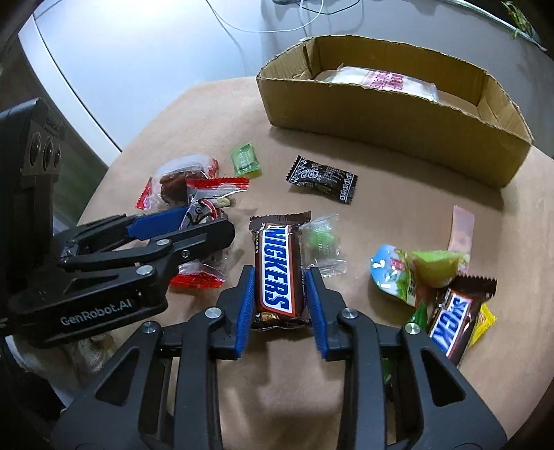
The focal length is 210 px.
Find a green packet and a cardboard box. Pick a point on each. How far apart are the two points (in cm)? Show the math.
Green packet: at (245, 161), depth ~ 19.1 cm
Cardboard box: at (349, 111), depth ~ 14.7 cm
Difference across the image ~ 9.2 cm
Depth difference = 19.1 - 14.7 = 4.4 cm
Total distance = sqrt(difference across the image**2 + depth difference**2) = sqrt(9.2**2 + 4.4**2) = 10.2 cm
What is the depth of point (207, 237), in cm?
11.8
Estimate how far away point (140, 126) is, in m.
0.332
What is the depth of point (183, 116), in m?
0.299
